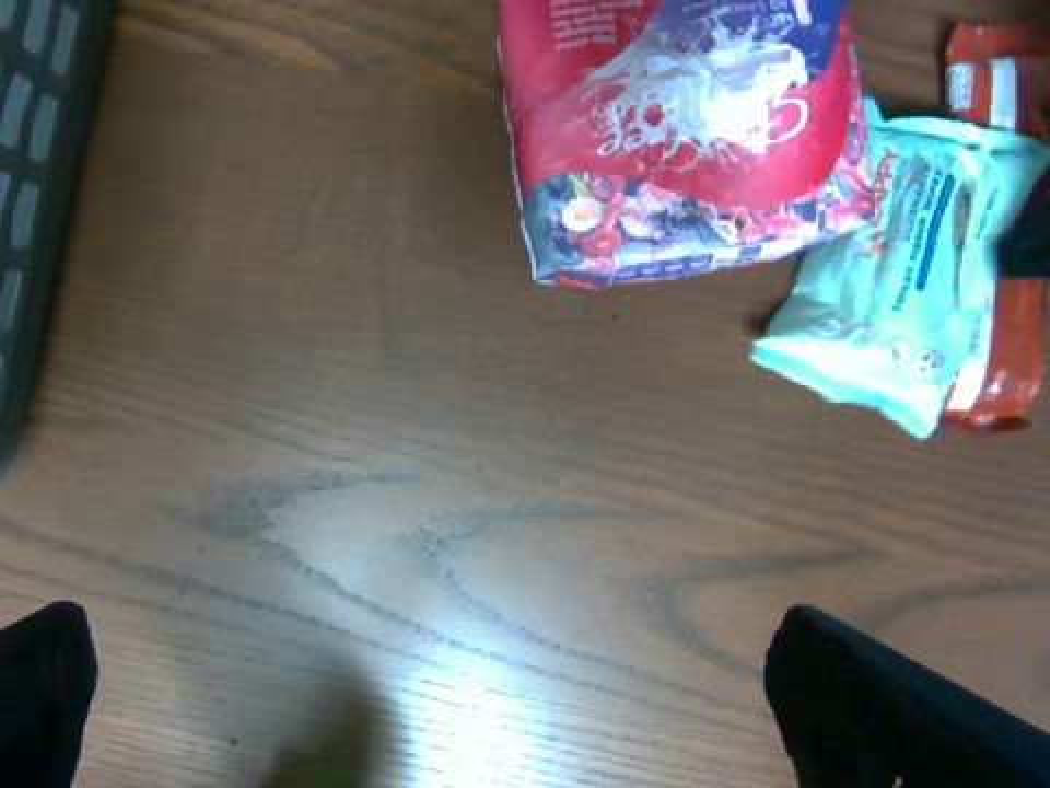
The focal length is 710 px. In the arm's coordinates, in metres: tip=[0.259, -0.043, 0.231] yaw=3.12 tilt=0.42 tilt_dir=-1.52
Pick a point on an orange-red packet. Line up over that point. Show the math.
Orange-red packet: pixel (1000, 329)
Going straight down, the gripper lands at: (439, 448)
Error right in the image ≈ 0.233 m
Error up in the image ≈ 0.057 m
Image right, in the arm's axes = (cos(yaw), sin(yaw)) = (cos(3.12), sin(3.12)) = (-1.000, 0.022)
Image up, in the arm's axes = (-sin(yaw), cos(yaw)) = (-0.022, -1.000)
Move = error right × image right + error up × image up = 0.233 × (-1.000, 0.022) + 0.057 × (-0.022, -1.000) = (-0.234, -0.052) m
Goal = tip + move = (0.259, -0.043) + (-0.234, -0.052) = (0.025, -0.095) m
Distance to move = √((-0.234)² + (-0.052)²) = 0.240 m
Lined up before moving (within 0.02 m)? 0.240 ≥ 0.02, so no
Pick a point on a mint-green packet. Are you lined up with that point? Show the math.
Mint-green packet: pixel (902, 272)
Going straight down, the gripper lands at: (439, 448)
Error right in the image ≈ 0.181 m
Error up in the image ≈ 0.078 m
Image right, in the arm's axes = (cos(yaw), sin(yaw)) = (cos(3.12), sin(3.12)) = (-1.000, 0.022)
Image up, in the arm's axes = (-sin(yaw), cos(yaw)) = (-0.022, -1.000)
Move = error right × image right + error up × image up = 0.181 × (-1.000, 0.022) + 0.078 × (-0.022, -1.000) = (-0.183, -0.074) m
Goal = tip + move = (0.259, -0.043) + (-0.183, -0.074) = (0.076, -0.117) m
Distance to move = √((-0.183)² + (-0.074)²) = 0.197 m
Lined up (within 0.02 m)? 0.197 ≥ 0.02, so no
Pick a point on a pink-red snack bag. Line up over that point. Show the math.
Pink-red snack bag: pixel (683, 132)
Going straight down, the gripper lands at: (439, 448)
Error right in the image ≈ 0.090 m
Error up in the image ≈ 0.127 m
Image right, in the arm's axes = (cos(yaw), sin(yaw)) = (cos(3.12), sin(3.12)) = (-1.000, 0.022)
Image up, in the arm's axes = (-sin(yaw), cos(yaw)) = (-0.022, -1.000)
Move = error right × image right + error up × image up = 0.090 × (-1.000, 0.022) + 0.127 × (-0.022, -1.000) = (-0.093, -0.125) m
Goal = tip + move = (0.259, -0.043) + (-0.093, -0.125) = (0.166, -0.168) m
Distance to move = √((-0.093)² + (-0.125)²) = 0.156 m
Lined up before moving (within 0.02 m)? 0.156 ≥ 0.02, so no
